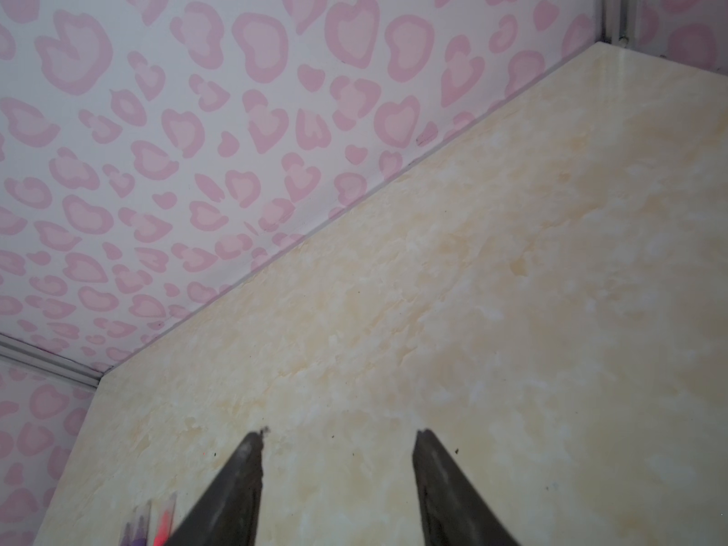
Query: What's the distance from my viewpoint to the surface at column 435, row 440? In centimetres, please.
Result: Roughly 8.8 cm
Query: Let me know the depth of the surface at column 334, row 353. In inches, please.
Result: Roughly 14.8 in
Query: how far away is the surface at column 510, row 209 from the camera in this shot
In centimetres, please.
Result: Roughly 36.4 cm
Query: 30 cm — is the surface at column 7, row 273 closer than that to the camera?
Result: No
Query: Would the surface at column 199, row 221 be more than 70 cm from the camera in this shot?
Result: No
